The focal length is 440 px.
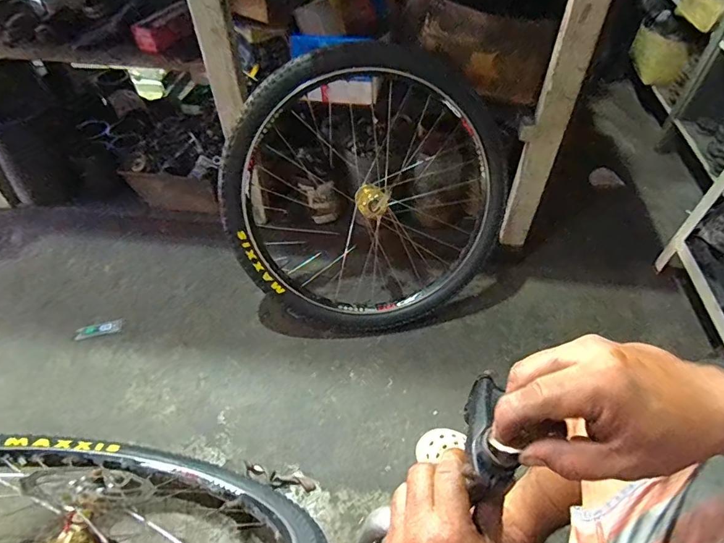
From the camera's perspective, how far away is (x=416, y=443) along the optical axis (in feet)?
3.074

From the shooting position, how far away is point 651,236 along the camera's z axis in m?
1.366

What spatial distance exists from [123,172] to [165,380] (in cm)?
57.7

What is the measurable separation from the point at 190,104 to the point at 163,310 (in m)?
0.590

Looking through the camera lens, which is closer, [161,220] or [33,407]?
[33,407]

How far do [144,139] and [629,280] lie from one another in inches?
58.16

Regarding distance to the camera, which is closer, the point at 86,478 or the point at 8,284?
the point at 86,478

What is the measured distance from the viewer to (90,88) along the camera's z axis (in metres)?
1.620

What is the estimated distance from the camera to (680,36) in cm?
172.2

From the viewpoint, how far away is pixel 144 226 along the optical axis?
1294mm

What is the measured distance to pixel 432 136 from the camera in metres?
1.057

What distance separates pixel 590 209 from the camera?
1.357m

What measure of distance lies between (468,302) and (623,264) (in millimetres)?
547

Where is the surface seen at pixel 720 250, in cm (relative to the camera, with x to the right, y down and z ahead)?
(90.2, -5.3, 103.9)

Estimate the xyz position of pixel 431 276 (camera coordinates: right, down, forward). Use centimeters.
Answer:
(19.7, 1.3, 121.1)

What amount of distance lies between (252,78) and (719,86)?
1487mm

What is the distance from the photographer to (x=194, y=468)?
0.864m

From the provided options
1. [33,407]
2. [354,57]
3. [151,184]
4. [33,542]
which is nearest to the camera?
[33,542]

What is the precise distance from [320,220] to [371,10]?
1.774 feet

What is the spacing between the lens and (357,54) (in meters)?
0.887

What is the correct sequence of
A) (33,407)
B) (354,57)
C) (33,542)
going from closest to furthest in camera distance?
(33,542) < (354,57) < (33,407)

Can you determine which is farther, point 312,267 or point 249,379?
point 312,267

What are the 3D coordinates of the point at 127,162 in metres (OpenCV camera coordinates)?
(-0.632, -0.296, 1.225)
